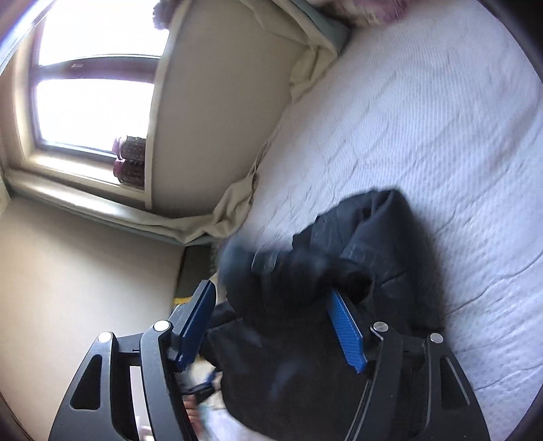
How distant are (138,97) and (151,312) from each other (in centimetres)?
119.1

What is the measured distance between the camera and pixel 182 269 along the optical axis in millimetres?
1245

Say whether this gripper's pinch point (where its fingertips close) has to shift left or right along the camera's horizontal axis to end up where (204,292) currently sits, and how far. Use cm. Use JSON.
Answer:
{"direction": "left", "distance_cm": 3.3}

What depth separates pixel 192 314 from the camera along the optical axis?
0.269 ft

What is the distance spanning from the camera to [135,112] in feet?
2.681

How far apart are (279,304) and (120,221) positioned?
121.7 cm

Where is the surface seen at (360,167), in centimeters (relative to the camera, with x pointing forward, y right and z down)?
(26.2, 12.8, -9.0)

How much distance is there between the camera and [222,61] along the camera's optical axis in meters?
0.543

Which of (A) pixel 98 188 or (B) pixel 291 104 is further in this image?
(A) pixel 98 188

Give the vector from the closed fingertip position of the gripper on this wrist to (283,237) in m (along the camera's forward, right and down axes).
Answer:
(0.349, 0.035, -0.025)

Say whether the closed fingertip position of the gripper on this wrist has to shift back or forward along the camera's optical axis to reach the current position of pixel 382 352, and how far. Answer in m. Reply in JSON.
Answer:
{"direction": "back", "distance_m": 0.074}

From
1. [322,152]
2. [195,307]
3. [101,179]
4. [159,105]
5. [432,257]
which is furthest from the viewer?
[101,179]

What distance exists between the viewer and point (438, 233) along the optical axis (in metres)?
0.135

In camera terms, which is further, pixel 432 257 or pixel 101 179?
pixel 101 179

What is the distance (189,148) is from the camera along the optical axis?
0.833m

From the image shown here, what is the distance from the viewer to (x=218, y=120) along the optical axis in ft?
2.428

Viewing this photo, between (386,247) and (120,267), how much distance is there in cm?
140.8

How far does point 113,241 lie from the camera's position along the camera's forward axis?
3.722 ft

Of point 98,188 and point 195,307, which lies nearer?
point 195,307

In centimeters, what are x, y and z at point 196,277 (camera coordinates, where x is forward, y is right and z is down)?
(124.3, -45.2, 28.8)

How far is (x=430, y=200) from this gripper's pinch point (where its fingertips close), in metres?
0.163

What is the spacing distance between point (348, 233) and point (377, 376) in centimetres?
18.4

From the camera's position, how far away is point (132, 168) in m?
0.950

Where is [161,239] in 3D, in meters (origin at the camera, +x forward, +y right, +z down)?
(1.066, -0.596, 0.039)

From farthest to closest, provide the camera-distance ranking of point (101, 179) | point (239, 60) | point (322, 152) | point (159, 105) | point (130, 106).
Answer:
point (101, 179) > point (130, 106) > point (159, 105) > point (239, 60) > point (322, 152)

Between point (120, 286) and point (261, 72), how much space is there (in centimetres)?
133.4

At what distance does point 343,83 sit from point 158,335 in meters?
0.492
